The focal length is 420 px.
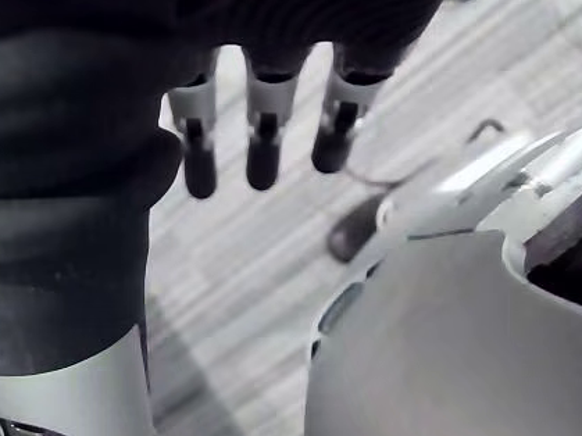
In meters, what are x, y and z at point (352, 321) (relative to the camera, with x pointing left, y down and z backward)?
(-0.019, 0.033, -0.132)

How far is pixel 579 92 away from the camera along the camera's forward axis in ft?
1.683

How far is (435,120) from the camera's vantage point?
1.771 ft

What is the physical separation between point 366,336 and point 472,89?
19.56 inches

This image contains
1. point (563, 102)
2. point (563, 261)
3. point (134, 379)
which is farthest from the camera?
point (563, 102)

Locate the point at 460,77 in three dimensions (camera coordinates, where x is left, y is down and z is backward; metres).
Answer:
(-0.200, -0.167, -0.538)

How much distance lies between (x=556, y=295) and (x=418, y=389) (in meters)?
0.063

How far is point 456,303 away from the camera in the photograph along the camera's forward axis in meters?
0.147

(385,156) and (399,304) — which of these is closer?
(399,304)

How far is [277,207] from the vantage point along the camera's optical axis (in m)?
0.573

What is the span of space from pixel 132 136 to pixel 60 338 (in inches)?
1.35

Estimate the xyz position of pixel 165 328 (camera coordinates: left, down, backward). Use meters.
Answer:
(0.184, 0.163, -0.595)

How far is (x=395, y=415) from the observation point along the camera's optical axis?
121 mm

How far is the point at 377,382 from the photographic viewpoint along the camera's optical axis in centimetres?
13.3

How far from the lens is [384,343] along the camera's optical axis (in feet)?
0.355

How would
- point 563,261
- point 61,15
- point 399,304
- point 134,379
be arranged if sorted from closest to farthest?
point 61,15 → point 134,379 → point 399,304 → point 563,261

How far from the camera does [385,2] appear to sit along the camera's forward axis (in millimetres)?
84

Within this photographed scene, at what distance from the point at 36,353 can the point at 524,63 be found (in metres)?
0.590

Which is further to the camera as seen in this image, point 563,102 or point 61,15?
point 563,102

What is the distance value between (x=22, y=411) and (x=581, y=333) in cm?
12.7

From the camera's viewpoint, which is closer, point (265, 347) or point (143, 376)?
point (143, 376)

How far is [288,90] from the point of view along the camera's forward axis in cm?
13.1

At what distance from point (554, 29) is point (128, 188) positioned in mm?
600
